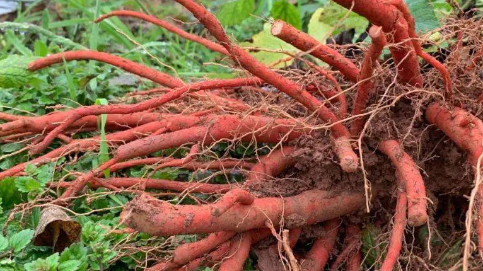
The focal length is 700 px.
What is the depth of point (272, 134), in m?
0.899
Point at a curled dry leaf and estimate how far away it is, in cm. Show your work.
Location: (56, 229)
Opposite edges: (37, 225), (79, 234)
Size in pixels = sqrt((79 - 37)**2 + (234 - 225)**2) = 43 px
Actual size ~ 5.1 cm
Distance from the camera = focal length * actual size / size in pixels = 700 * 5.1 / 43 = 83.0 cm
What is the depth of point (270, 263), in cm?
86.3
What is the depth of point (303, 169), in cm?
89.4
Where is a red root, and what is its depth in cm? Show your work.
Location: (239, 213)
Opposite edges: (122, 220), (363, 203)
Size in pixels = sqrt((363 - 122)**2 + (220 - 203)**2) = 242 px
Actual size ~ 27.7 cm
Distance from the camera = focal length * actual size / size in pixels = 700 * 27.7 / 242 = 80.1 cm
